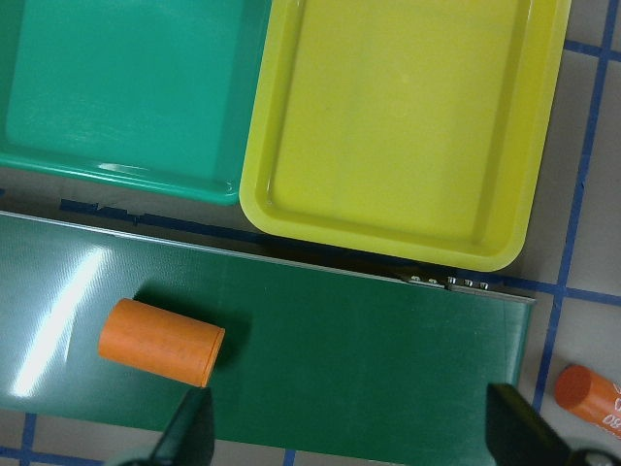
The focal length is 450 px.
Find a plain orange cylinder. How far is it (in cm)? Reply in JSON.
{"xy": [146, 337], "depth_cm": 33.0}
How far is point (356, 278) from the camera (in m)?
0.361
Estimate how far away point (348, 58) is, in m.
0.417
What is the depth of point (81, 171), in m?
0.386
